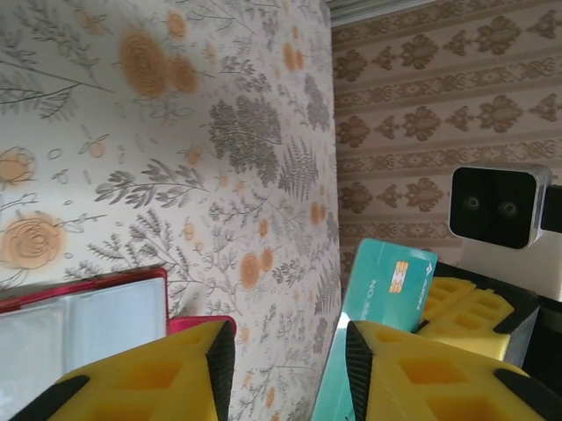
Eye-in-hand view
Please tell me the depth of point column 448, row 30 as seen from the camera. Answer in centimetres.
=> 64.5 centimetres
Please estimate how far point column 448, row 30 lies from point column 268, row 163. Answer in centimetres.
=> 49.5 centimetres
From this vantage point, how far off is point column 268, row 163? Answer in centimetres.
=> 41.6 centimetres
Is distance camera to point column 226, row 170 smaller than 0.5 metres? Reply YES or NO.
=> YES
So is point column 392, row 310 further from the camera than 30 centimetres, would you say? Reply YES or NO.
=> NO
